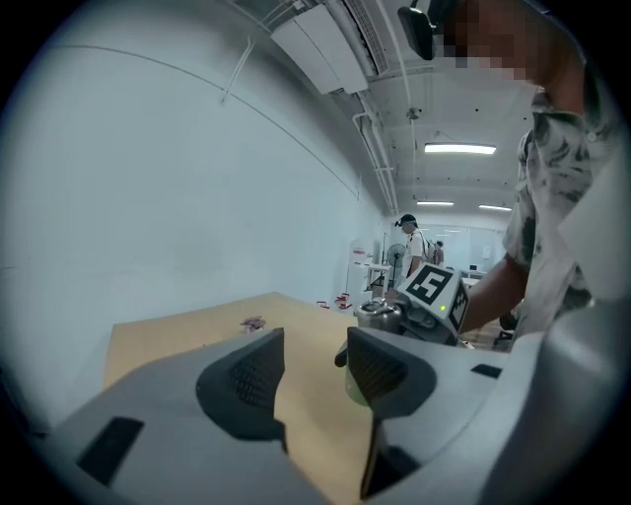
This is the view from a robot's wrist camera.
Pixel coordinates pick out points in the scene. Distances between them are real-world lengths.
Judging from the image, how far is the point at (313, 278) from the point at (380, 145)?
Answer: Close to 2.17 meters.
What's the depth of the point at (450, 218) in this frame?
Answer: Approximately 4.20 meters.
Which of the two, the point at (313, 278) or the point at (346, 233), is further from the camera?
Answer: The point at (346, 233) is the more distant one.
